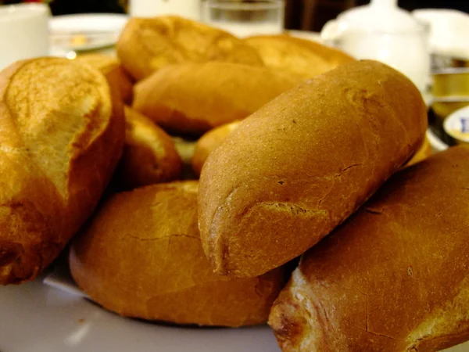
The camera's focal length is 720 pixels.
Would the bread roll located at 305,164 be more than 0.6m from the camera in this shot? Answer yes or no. No
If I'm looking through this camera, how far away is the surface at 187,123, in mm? Roughly 431mm
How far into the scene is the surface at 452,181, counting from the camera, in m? Roughly 0.326m
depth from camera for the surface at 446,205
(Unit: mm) Roughly 315mm
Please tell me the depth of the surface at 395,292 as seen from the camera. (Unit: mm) Roughly 298mm
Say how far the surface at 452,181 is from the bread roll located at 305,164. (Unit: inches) Roughly 3.0in
